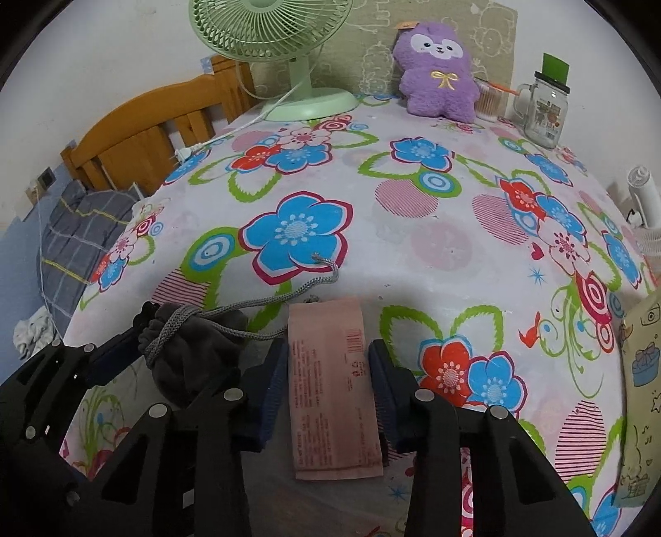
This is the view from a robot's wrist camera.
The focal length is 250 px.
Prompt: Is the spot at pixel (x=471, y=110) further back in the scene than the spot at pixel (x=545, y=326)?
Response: yes

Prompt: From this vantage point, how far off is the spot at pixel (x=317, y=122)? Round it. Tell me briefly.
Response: Close to 32 cm.

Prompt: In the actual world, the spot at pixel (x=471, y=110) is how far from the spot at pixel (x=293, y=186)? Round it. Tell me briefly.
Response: Just about 34 cm.

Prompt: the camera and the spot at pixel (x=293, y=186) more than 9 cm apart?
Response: yes

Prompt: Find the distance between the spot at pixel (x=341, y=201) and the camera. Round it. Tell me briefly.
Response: The camera is 20 cm from the spot at pixel (x=341, y=201).

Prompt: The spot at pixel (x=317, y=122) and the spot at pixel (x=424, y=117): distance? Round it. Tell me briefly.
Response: Roughly 17 cm.

